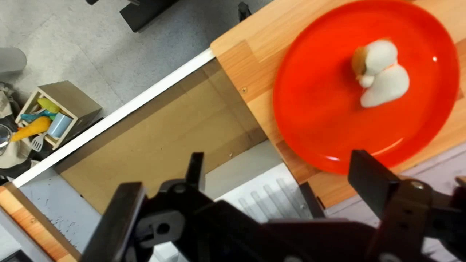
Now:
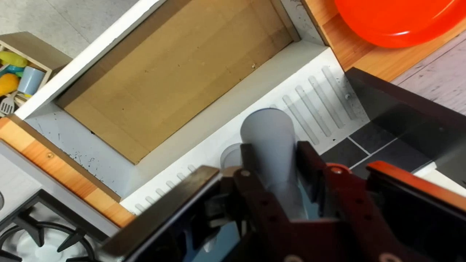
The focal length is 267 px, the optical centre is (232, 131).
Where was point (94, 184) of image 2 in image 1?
[66, 250]
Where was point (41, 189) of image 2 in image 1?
[20, 250]
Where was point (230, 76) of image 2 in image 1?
[209, 161]
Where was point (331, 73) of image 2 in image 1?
[286, 185]
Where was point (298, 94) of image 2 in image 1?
[254, 199]
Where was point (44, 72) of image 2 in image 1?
[72, 118]
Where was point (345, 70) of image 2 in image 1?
[299, 183]
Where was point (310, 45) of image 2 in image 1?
[275, 151]
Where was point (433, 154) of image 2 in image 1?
out of view
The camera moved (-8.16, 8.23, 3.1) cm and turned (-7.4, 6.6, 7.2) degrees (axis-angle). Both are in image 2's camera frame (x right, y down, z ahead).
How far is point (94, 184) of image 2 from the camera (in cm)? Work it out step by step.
Same point in image 1: (66, 250)
Lens distortion: small
With the camera's turn undone = (66, 250) rotated by (7.4, -6.6, -7.2) degrees = (46, 240)
Disparity in y = 240 - 184 = 56 px
Pixels from centre = 240 - 131 = 109 px
Depth = (focal length · move down - pixels from centre · move ahead) / disparity = (267 · 8.23 - 109 · 3.1) / 56 = (2197.41 - 337.9) / 56 = 1859.51 / 56 = 33.2 cm
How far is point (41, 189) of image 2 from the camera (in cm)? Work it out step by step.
Same point in image 1: (20, 250)
Lens distortion: small
With the camera's turn undone = (20, 250) rotated by (7.4, -6.6, -7.2) degrees = (-5, 248)
Disparity in y = 248 - 189 = 59 px
Pixels from centre = 248 - 131 = 117 px
Depth = (focal length · move down - pixels from centre · move ahead) / disparity = (267 · 8.23 - 117 · 3.1) / 59 = (2197.41 - 362.7) / 59 = 1834.71 / 59 = 31.1 cm
